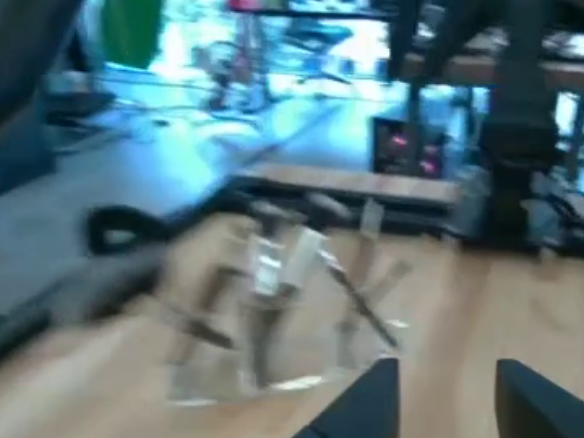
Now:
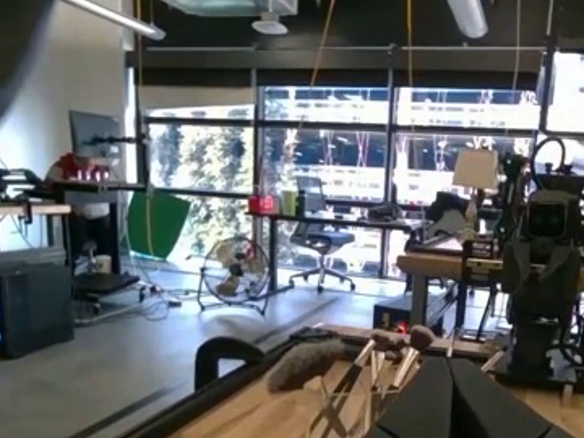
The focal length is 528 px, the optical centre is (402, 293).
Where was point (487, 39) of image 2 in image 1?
out of view
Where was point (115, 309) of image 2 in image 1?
[98, 132]
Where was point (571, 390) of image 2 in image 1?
[551, 255]
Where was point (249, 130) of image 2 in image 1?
out of view
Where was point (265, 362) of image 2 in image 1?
[166, 232]
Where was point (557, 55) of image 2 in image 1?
out of view
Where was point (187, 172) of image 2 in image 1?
out of view
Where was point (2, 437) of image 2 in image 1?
[2, 278]
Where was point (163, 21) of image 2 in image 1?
out of view
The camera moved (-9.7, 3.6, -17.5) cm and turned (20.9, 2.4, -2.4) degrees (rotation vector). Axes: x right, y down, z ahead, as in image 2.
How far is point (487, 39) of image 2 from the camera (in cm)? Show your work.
Match in image 1: out of view, so can't triangulate
Estimated depth ~ 427.5 cm
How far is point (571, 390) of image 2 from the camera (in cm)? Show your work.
Match in image 1: (551, 255)
Lens distortion: small
Corrected for the turn = (551, 255) rotated by (-20.9, -2.4, 2.4) degrees = (530, 458)
Shift in y = 458 - 390 = 68 px
Pixels from centre = 458 - 293 = 165 px
Depth = (focal length * move down - pixels from centre * move ahead) / shift = (528 * 3.6 - 165 * (-17.5)) / 68 = (1900.8 - (-2887.5)) / 68 = 4788.3 / 68 = 70.4 cm
